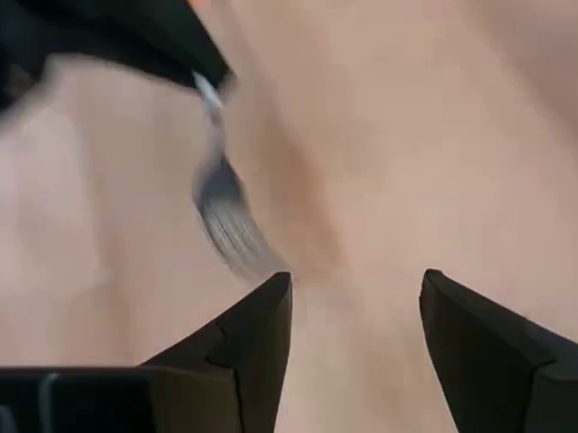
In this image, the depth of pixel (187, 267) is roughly 8.9 in.
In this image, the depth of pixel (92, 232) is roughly 10.6 in.
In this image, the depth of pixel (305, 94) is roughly 8.7 in.
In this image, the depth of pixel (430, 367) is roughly 6.1 in.
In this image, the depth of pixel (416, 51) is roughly 7.8 in.
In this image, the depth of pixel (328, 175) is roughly 7.9 in.
